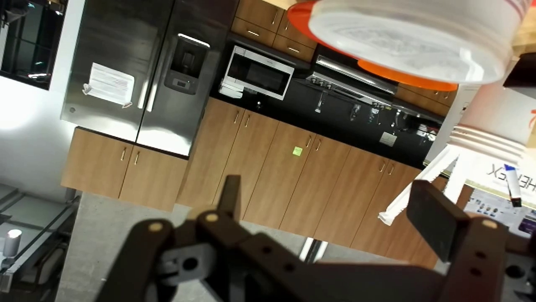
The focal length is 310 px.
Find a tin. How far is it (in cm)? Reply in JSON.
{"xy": [411, 37], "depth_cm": 11.3}
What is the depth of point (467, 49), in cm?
10.3
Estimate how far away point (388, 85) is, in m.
3.28
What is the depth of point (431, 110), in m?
3.53
